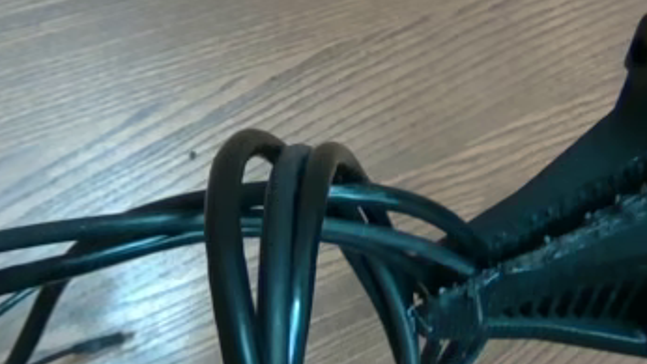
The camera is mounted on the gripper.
nearer the camera? pixel x=116, y=43 or pixel x=578, y=329
a: pixel x=578, y=329 b: pixel x=116, y=43
a

I want the one farther from the camera, pixel x=214, y=340 or pixel x=646, y=98.
a: pixel x=214, y=340 b: pixel x=646, y=98
a

So which is further, pixel x=62, y=202 or pixel x=270, y=107?
a: pixel x=62, y=202 b: pixel x=270, y=107
b

For this image, determine the depth of pixel x=148, y=327.
a: 0.701m b: 0.391m c: 1.257m d: 2.253m
b

